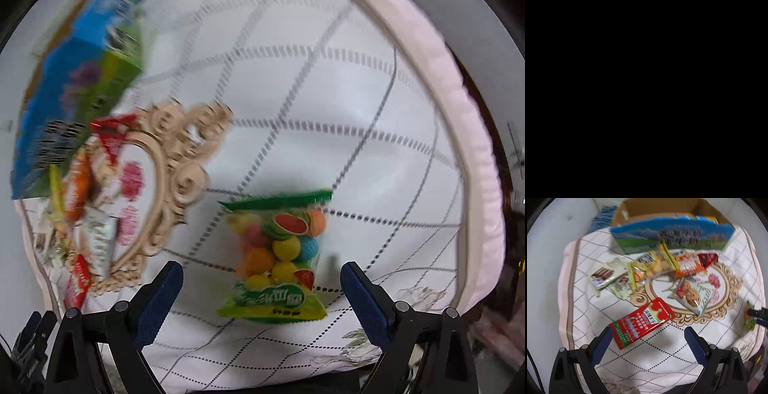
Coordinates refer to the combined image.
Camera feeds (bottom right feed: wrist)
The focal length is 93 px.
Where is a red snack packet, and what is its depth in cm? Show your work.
Location: (642, 323)
Edge pixels: (635, 310), (648, 333)
Size in the image = sqrt((648 - 635)^2 + (333 - 310)^2) = 26 px
Physical size ≈ 5.3 cm
Depth = focal length * physical size / size in the image = 93 * 5.3 / 26 = 19.0 cm
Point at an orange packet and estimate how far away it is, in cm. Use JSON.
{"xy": [688, 265], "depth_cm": 19.2}
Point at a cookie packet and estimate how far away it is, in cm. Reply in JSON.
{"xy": [692, 294], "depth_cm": 18.4}
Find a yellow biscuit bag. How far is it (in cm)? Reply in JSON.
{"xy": [652, 265], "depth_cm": 20.4}
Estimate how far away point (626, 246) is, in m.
0.22
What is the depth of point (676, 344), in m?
0.16
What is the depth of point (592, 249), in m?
0.24
